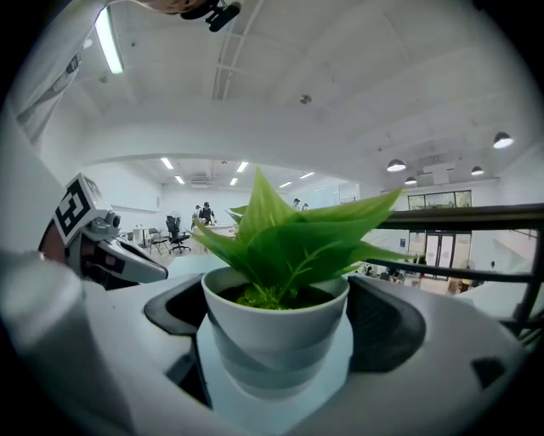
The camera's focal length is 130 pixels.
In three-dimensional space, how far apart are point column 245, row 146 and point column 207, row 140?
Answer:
0.71 meters
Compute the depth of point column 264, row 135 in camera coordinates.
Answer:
2.46 meters
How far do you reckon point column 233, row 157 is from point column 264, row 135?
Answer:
0.84 meters
